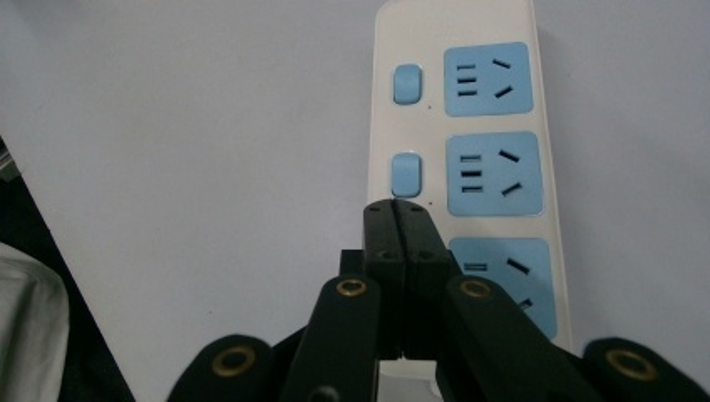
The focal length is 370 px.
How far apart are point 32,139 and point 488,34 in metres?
0.285

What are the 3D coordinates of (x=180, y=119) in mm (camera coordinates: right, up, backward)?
(-104, 48, -217)

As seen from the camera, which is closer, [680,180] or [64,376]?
[680,180]

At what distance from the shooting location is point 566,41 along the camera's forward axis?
0.179 m

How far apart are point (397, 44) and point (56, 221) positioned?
220mm

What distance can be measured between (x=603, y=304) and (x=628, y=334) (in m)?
0.013

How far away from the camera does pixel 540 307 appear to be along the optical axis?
12.2cm

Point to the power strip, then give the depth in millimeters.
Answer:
(493, 168), 138 millimeters

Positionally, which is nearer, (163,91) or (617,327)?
(617,327)

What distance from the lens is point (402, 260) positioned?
7.7 centimetres

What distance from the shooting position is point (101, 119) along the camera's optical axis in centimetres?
23.1

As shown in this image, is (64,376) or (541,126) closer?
(541,126)

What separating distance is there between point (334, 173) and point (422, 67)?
0.065m

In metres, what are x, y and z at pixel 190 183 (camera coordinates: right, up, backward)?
(-0.092, 0.010, -0.202)

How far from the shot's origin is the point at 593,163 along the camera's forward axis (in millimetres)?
160

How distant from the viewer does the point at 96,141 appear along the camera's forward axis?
0.744ft

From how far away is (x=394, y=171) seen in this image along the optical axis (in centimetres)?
14.5

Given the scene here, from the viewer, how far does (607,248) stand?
0.491 feet
